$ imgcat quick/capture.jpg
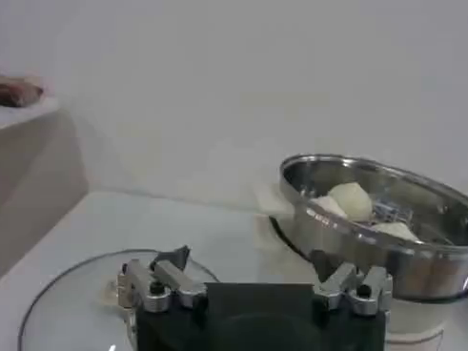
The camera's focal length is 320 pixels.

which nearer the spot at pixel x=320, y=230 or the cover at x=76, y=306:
the spot at pixel x=320, y=230
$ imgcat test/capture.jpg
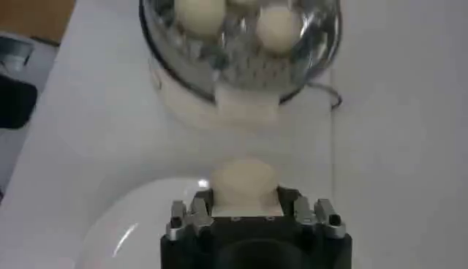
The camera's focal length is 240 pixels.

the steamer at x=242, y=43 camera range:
38 cm
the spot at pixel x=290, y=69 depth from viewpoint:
38 cm
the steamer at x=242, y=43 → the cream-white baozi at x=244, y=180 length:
25 cm
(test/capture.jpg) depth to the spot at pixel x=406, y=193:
36 cm
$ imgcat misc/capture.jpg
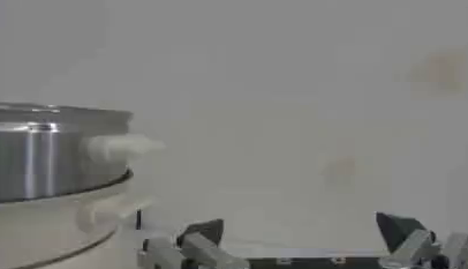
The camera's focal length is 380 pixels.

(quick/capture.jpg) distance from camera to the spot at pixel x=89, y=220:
66 cm
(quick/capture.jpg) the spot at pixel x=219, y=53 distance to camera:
65 cm
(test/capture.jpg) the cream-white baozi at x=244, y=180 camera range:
20 cm
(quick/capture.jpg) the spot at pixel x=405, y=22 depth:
61 cm
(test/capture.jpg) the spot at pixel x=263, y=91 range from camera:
29 cm
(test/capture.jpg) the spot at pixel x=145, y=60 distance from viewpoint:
48 cm
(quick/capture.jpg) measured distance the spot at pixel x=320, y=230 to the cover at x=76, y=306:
36 cm
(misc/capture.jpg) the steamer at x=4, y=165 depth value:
32 cm
